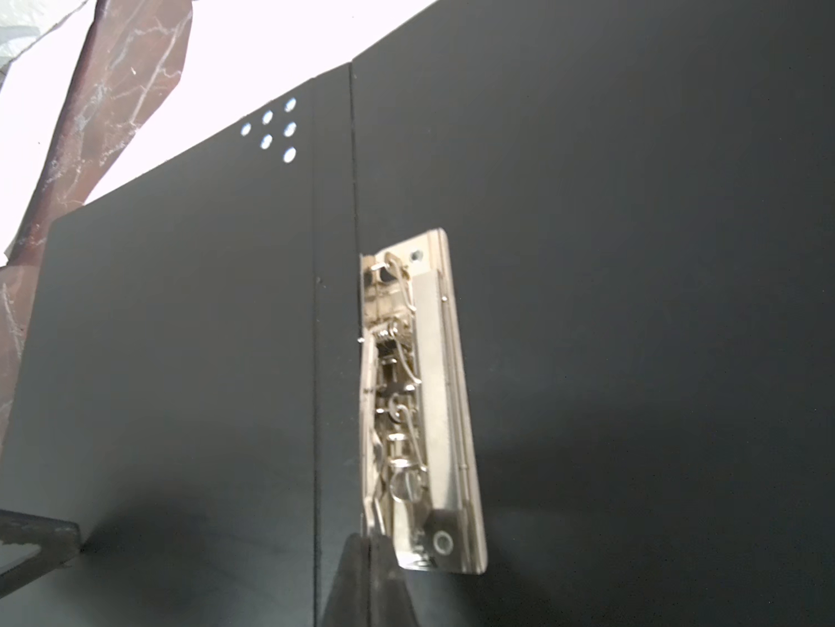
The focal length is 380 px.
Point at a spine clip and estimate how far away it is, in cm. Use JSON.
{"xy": [424, 405], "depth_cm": 11.9}
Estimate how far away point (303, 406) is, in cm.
14.3
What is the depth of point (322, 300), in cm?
15.1
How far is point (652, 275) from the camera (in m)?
0.104
